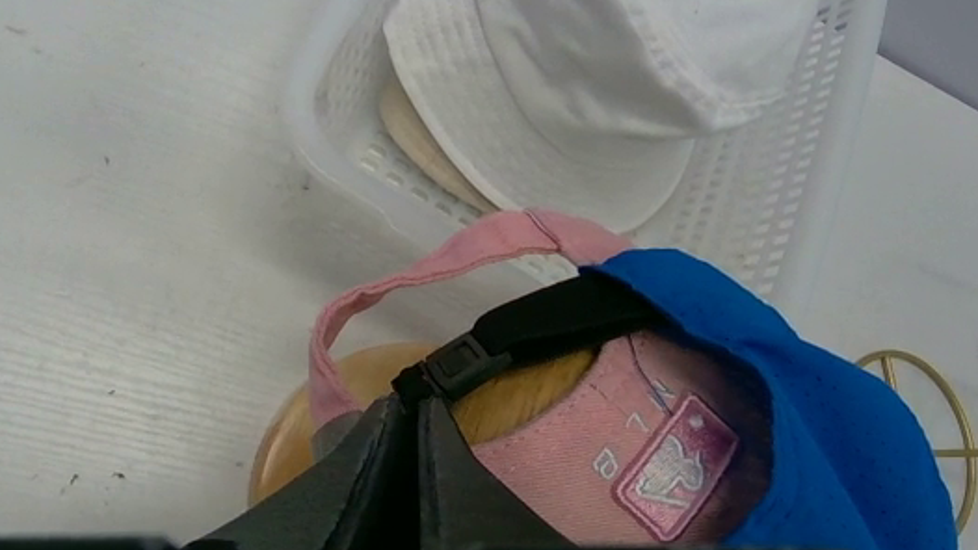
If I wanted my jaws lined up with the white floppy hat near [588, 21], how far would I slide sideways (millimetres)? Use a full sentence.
The left/right gap between the gripper fingers and the white floppy hat near [588, 21] measures 65mm to the right.
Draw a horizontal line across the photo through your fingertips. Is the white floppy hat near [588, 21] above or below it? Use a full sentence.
In the photo, the white floppy hat near [588, 21] is above the fingertips.
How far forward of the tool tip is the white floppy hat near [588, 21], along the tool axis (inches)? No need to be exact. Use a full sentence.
Counting only the direction the gripper points, the white floppy hat near [588, 21] is ahead of the jaw tips by 8in.
